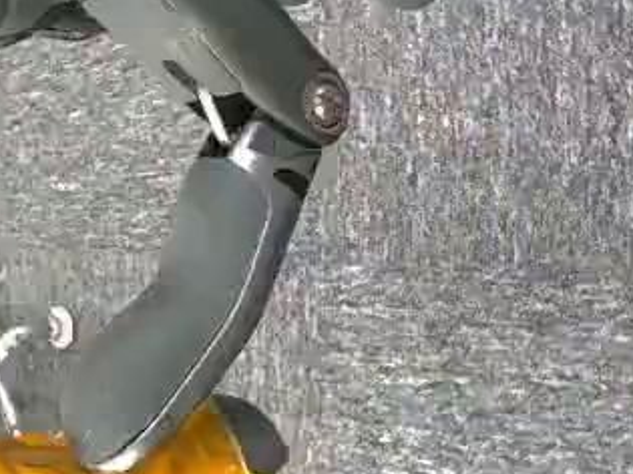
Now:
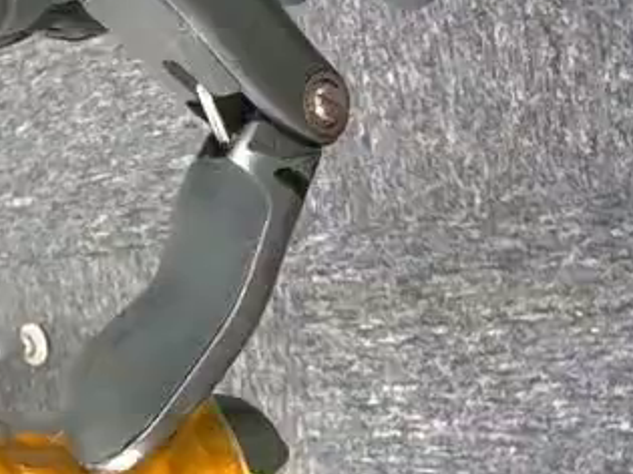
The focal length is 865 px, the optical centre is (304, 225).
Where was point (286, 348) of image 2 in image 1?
[306, 372]
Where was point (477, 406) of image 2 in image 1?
[488, 462]
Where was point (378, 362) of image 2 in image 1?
[395, 402]
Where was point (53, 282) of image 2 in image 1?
[86, 269]
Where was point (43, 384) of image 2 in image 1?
[65, 366]
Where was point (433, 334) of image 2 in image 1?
[454, 383]
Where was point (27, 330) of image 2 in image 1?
[55, 312]
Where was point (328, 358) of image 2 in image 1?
[346, 389]
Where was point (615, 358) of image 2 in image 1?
out of view
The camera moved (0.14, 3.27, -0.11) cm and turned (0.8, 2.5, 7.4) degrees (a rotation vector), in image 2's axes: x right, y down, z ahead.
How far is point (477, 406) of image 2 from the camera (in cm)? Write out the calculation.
Match in image 1: (488, 462)
Lens distortion: small
Without the rotation = (488, 462) rotated by (-0.8, -2.5, -7.4) degrees = (479, 450)
Shift in y = 450 - 406 = 44 px
Pixels from centre = 450 - 225 = 225 px
Depth = (focal length × move down - pixels from centre × move ahead) / shift = (865 × 3.27 - 225 × (-0.11)) / 44 = (2828.55 - (-24.75)) / 44 = 2853.3 / 44 = 64.8 cm
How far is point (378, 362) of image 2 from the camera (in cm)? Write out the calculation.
Match in image 1: (395, 402)
Lens distortion: small
Without the rotation = (395, 402) rotated by (-0.8, -2.5, -7.4) degrees = (380, 403)
Shift in y = 403 - 362 = 41 px
Pixels from centre = 403 - 225 = 178 px
Depth = (focal length × move down - pixels from centre × move ahead) / shift = (865 × 3.27 - 178 × (-0.11)) / 41 = (2828.55 - (-19.58)) / 41 = 2848.13 / 41 = 69.5 cm
